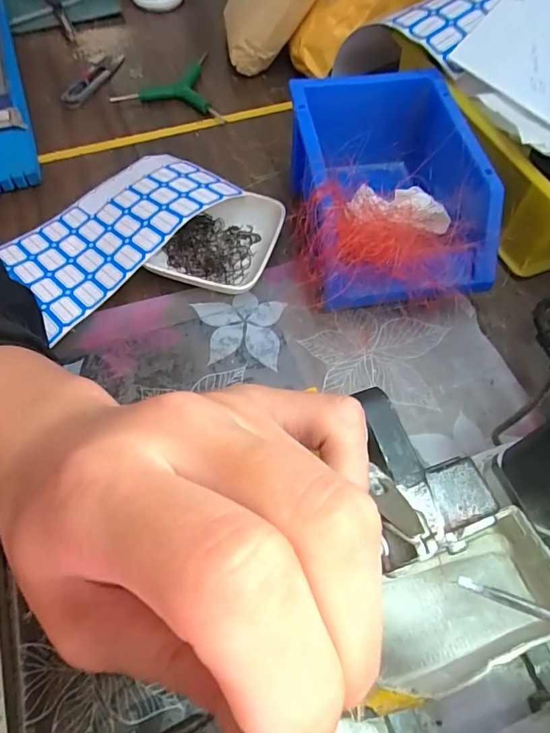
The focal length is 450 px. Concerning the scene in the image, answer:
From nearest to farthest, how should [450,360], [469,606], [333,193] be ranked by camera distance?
1. [469,606]
2. [333,193]
3. [450,360]

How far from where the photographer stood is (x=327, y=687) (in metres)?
0.067

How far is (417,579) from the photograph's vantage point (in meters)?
0.231

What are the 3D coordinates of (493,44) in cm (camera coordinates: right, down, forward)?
(16.8, -24.9, 34.9)

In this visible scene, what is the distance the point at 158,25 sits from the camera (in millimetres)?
563

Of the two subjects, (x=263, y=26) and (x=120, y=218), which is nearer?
(x=120, y=218)

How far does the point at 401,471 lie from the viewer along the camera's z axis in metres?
0.149

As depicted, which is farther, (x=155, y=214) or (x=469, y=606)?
(x=155, y=214)

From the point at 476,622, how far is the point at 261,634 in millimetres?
208

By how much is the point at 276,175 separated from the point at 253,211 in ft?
0.226

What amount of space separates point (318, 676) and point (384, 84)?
406mm

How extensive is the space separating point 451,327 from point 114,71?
17.81 inches

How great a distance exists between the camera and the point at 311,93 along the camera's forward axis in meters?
0.358

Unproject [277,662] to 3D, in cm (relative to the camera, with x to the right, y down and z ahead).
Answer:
(0.0, 4.1, 6.3)

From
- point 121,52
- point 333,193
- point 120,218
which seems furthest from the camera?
point 121,52

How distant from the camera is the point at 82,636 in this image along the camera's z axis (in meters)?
0.105

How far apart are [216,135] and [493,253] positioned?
289 millimetres

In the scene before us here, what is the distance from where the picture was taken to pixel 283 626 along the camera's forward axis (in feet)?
0.209

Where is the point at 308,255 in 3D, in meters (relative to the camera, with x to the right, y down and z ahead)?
(0.021, -0.071, 0.289)

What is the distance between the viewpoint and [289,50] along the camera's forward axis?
47.6cm

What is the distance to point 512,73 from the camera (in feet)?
1.119

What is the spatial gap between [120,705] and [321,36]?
1.828 ft

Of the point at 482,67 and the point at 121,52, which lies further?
the point at 121,52
